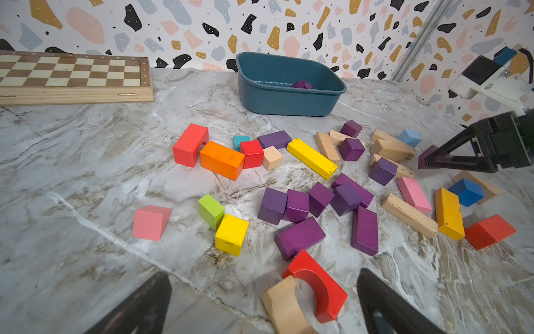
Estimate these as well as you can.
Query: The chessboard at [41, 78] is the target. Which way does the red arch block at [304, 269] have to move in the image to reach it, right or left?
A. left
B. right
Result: A. left
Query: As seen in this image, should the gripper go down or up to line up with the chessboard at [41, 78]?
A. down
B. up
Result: B. up
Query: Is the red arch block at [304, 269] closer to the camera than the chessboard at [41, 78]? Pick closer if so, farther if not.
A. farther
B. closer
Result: B. closer
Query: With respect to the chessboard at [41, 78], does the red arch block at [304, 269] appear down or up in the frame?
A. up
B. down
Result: B. down
